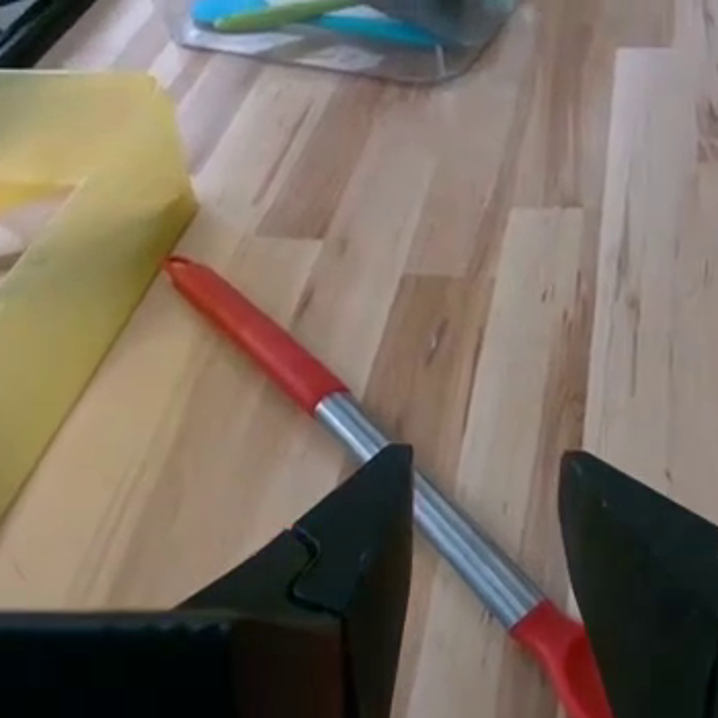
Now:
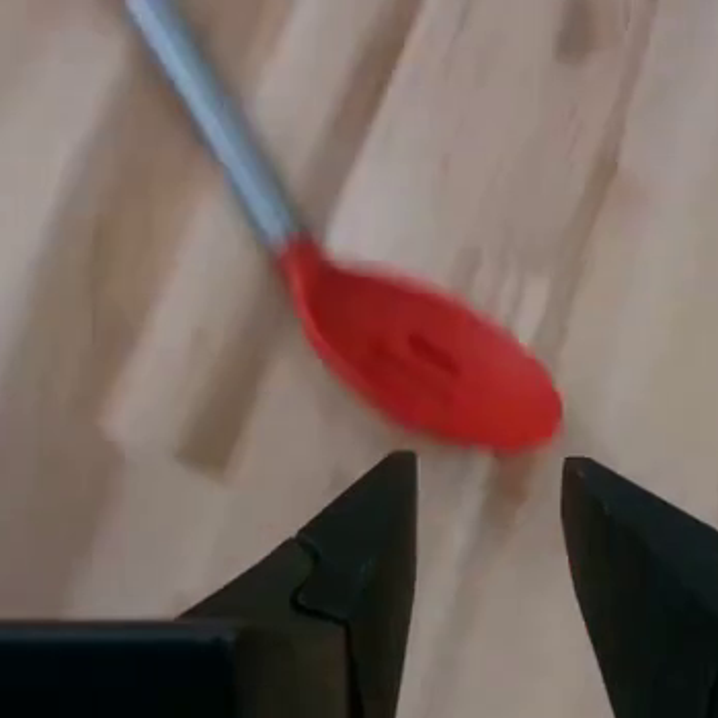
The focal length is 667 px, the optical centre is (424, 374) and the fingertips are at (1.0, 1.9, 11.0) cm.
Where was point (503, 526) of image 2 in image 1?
out of view
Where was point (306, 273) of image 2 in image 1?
[554, 642]
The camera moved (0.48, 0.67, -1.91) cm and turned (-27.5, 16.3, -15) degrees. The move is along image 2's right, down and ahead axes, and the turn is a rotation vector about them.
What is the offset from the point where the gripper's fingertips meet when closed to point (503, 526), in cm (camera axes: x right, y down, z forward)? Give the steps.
Match in image 1: out of view, so can't triangulate
Estimated depth ~ 25.1 cm
Right of the camera = (x - centre x) * depth / focal length = (503 - 424) * 25.1 / 667 = 3.0 cm
Down from the camera = (y - centre y) * depth / focal length = (526 - 374) * 25.1 / 667 = 5.7 cm
Offset = (right, down, depth) - fingertips = (3.0, 5.7, 25.1) - (1.0, 1.9, 11.0) = (2.0, 3.8, 14.1) cm
Would the fingertips close on that exact spot? no
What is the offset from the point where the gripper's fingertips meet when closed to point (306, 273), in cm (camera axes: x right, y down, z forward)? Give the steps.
Match in image 1: (554, 642)
Lens distortion: too large to triangulate
Estimated depth ~ 22.3 cm
Right of the camera = (x - centre x) * depth / focal length = (306 - 424) * 22.3 / 667 = -3.9 cm
Down from the camera = (y - centre y) * depth / focal length = (273 - 374) * 22.3 / 667 = -3.4 cm
Offset = (right, down, depth) - fingertips = (-3.9, -3.4, 22.3) - (1.0, 1.9, 11.0) = (-4.9, -5.3, 11.3) cm
Would the fingertips close on that exact spot? no
